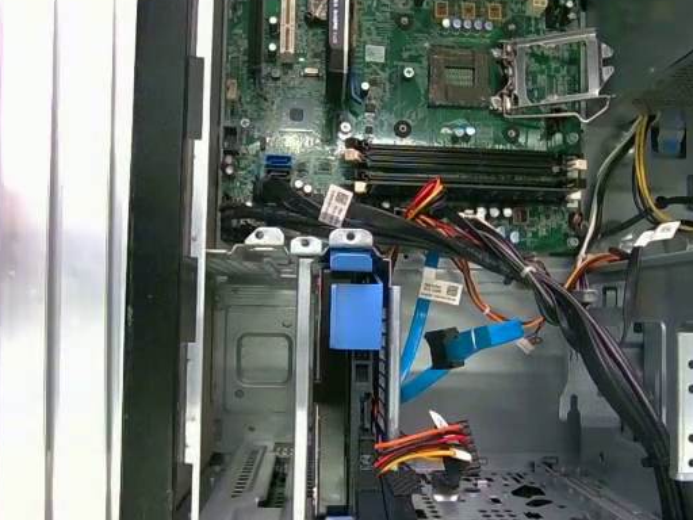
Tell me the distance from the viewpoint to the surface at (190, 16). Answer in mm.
roughly 205 millimetres

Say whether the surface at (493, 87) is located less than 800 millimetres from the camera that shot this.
yes

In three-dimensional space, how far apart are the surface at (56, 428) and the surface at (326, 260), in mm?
roughly 255 millimetres

